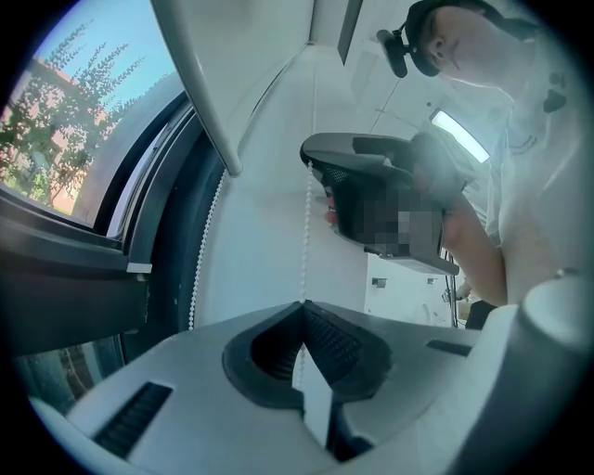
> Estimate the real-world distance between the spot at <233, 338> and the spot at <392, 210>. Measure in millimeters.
145 mm
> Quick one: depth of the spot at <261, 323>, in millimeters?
72 mm
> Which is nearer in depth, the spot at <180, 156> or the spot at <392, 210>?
The spot at <392, 210>
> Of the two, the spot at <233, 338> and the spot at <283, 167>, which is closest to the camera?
The spot at <233, 338>
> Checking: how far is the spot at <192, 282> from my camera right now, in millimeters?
145 mm
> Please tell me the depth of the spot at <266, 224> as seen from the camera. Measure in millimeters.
187 mm
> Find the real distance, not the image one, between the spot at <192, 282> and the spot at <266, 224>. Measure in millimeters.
122 mm
